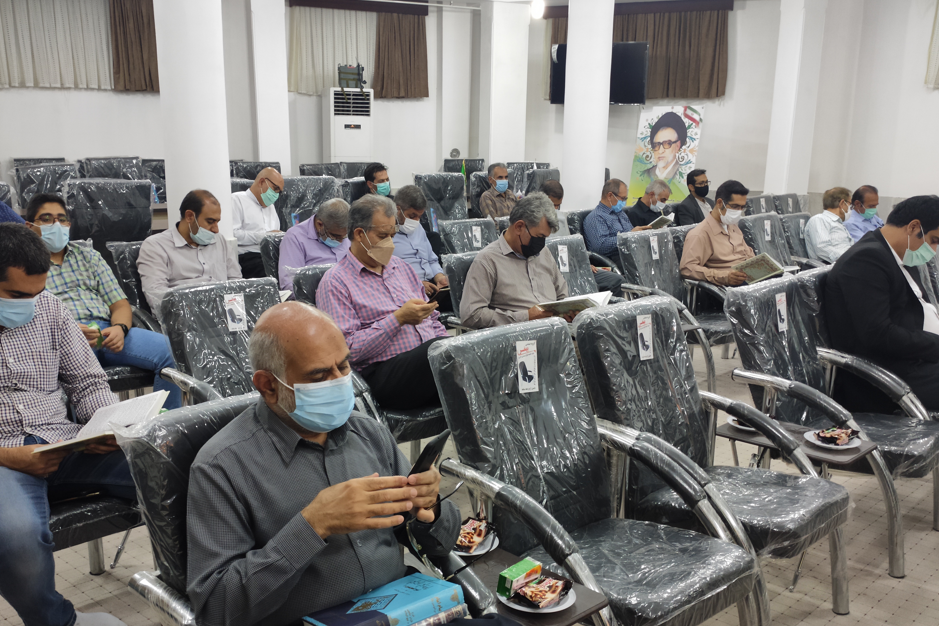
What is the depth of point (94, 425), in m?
2.574
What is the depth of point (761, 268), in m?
5.504
